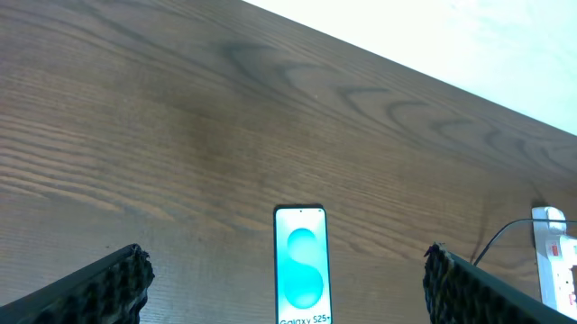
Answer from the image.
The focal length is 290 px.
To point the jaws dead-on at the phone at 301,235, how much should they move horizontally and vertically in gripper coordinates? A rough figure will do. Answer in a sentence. In the tool frame, pointing the fingers straight at the phone at 301,235 calls for a shift of 1 in right and 7 in down.
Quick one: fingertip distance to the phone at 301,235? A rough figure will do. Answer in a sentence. The gap between the jaw tips and the phone at 301,235 is about 12 in.
